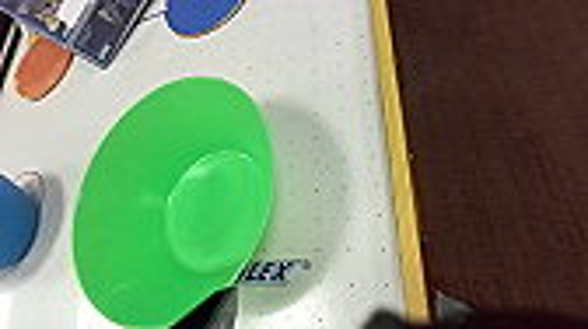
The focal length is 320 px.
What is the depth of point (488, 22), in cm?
105.0
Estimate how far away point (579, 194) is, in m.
0.794
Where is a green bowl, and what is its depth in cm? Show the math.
Pixel: (176, 201)
Endpoints: (78, 201), (271, 201)
Span in the image = 271 - 78 = 193 px
Physical span ≈ 17.6 cm
Depth = focal length * physical span / span in the image = 320 * 17.6 / 193 = 29.2 cm
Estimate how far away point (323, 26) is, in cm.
31.7
